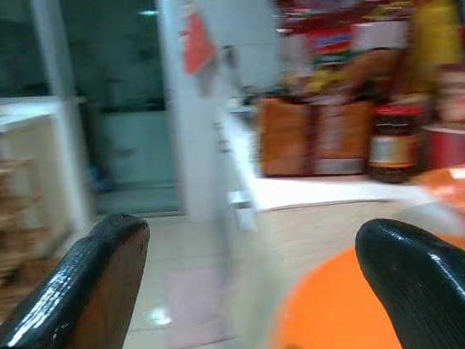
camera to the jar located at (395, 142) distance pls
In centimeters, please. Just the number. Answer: 48.4
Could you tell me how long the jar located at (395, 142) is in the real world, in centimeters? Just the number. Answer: 11.2
